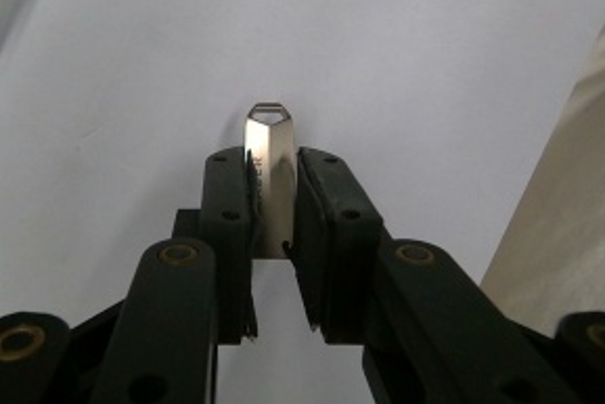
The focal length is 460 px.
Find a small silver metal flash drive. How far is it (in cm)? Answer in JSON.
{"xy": [271, 149], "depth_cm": 10.1}
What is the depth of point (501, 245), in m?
0.15
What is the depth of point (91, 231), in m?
0.12
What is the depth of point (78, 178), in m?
0.12
